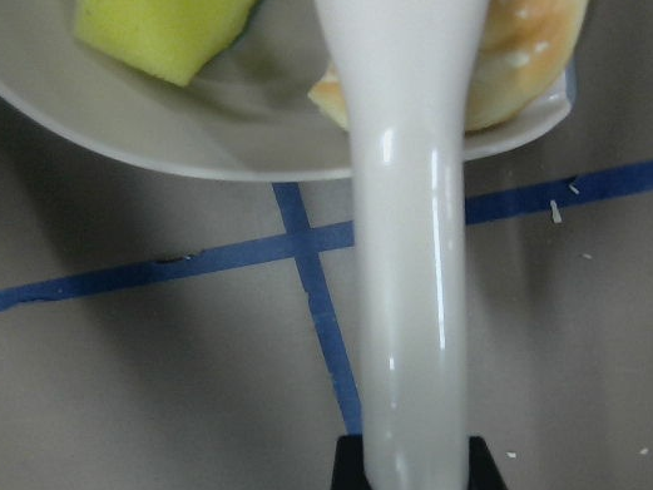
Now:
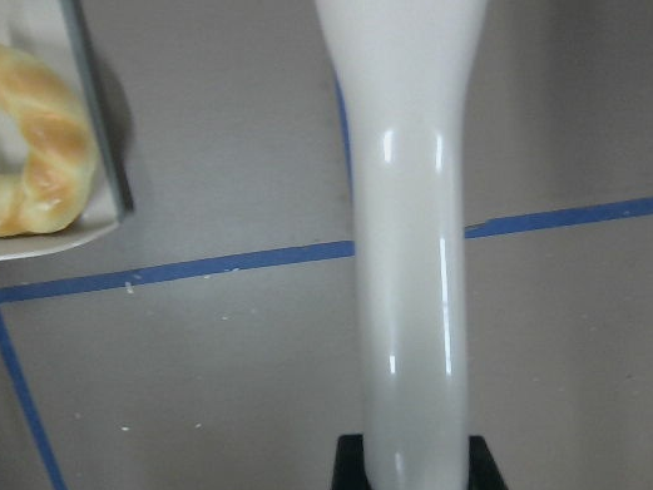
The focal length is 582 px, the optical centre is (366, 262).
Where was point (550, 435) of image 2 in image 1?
out of view
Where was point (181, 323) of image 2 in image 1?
[642, 274]
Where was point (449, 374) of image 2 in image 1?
moved
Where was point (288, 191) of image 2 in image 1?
out of view
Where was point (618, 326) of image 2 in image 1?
out of view
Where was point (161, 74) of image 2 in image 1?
out of view
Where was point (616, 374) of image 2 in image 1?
out of view
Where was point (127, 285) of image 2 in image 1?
[550, 207]
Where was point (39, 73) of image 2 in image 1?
out of view
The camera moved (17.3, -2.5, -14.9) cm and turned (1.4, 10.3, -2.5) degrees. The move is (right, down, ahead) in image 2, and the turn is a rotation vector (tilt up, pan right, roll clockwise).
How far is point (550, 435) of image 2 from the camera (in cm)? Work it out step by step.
Same point in image 1: out of view, so can't triangulate
Depth ≈ 38.2 cm
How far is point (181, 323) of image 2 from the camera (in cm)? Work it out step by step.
Same point in image 1: (642, 274)
Lens distortion: small
With the camera's turn undone = (642, 274) rotated by (-1.4, -10.3, 2.5) degrees = (522, 296)
Disparity in x = 522 - 181 = 341 px
Pixels from centre = 522 - 366 = 156 px
Depth = (focal length × move right - pixels from centre × move ahead) / disparity = (582 × 17.3 - 156 × (-14.9)) / 341 = (10068.6 - (-2324.4)) / 341 = 12393 / 341 = 36.3 cm
